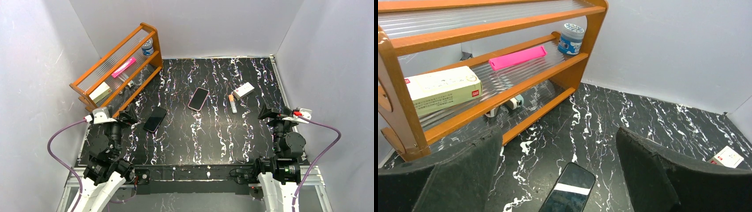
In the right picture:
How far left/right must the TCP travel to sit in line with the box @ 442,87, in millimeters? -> 177 to the left
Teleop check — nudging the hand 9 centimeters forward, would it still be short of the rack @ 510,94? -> yes
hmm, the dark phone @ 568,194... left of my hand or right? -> right
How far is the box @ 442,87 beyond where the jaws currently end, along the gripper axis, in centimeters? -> 12.2
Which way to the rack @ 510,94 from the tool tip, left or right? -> left
